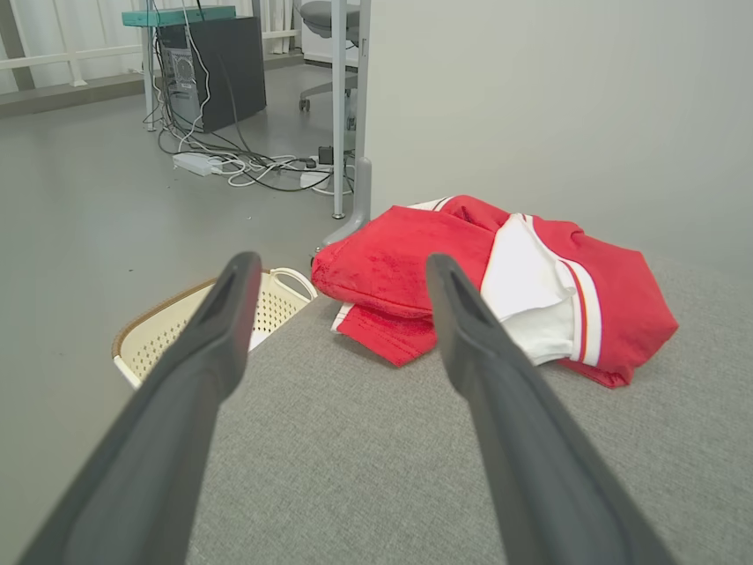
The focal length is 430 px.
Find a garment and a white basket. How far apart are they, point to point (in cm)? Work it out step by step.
Garment: at (566, 286), depth ≈ 28.7 cm
White basket: at (148, 335), depth ≈ 64.9 cm
Difference in the image plane ≈ 46.9 cm
Depth difference = 64.9 - 28.7 = 36.2 cm
Distance = √(difference in the image plane² + depth difference²) = √(46.9² + 36.2²) = 59.2 cm
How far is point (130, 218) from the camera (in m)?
1.253
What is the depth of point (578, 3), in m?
0.645
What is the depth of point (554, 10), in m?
0.667
